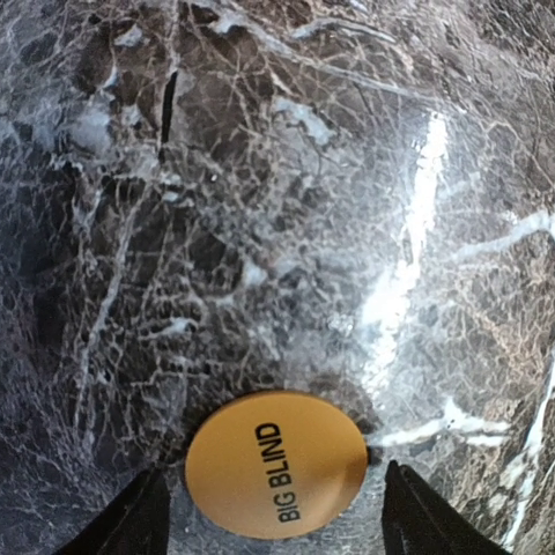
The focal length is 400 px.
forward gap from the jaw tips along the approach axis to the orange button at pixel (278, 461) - 0.5 centimetres
